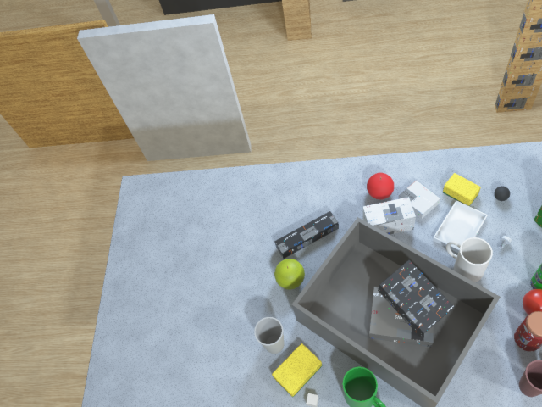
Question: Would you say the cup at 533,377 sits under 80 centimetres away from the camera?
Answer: no

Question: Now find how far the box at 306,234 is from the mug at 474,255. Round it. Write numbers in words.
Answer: forty-six centimetres

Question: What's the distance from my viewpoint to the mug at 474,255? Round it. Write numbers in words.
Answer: one hundred forty-four centimetres

